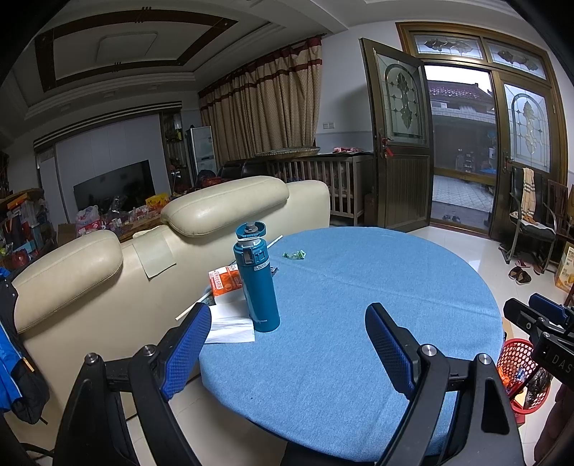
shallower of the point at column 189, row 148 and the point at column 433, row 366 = The point at column 433, row 366.
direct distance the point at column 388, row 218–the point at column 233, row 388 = 2.17 metres.
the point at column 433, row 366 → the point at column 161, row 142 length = 4.73 metres.
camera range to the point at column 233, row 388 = 0.34 metres.
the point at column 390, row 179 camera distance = 1.91 metres.
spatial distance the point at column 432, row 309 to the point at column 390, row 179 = 1.78 metres.
